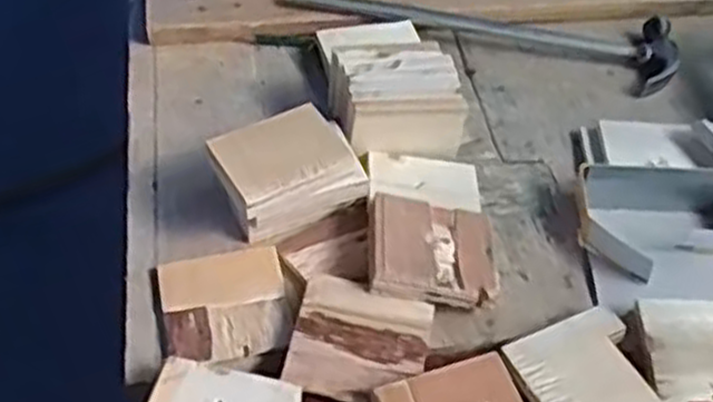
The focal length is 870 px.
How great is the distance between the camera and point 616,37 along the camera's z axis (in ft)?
2.71

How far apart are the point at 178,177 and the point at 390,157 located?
170 millimetres

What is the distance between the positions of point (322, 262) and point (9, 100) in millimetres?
1277

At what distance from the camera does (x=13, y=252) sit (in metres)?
1.36

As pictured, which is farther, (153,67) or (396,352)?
(153,67)

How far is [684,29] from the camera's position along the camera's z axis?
2.829 feet

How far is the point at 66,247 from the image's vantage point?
1.39 m

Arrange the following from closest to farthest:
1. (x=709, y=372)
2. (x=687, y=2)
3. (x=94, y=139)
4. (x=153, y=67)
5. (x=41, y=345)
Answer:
(x=709, y=372) < (x=153, y=67) < (x=687, y=2) < (x=41, y=345) < (x=94, y=139)

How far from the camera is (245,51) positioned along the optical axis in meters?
0.79

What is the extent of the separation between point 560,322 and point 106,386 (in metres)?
0.91

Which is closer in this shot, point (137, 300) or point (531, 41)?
point (137, 300)

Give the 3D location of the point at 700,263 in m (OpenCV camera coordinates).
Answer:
(0.260, 0.047, 0.653)

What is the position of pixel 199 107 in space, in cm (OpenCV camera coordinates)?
(-13.7, -8.2, 75.7)

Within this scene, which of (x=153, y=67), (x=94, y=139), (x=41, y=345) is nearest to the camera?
(x=153, y=67)

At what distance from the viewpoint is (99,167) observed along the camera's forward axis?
1538 mm

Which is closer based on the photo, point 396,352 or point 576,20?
point 396,352

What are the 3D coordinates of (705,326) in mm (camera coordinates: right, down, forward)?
(242, 87, 598)

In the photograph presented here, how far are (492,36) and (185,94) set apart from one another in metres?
0.30

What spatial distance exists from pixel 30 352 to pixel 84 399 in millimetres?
107

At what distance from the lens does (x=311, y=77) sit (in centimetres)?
78.9

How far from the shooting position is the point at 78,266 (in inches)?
53.91

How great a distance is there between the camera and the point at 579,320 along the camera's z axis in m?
0.60

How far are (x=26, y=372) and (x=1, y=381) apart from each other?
3.6cm
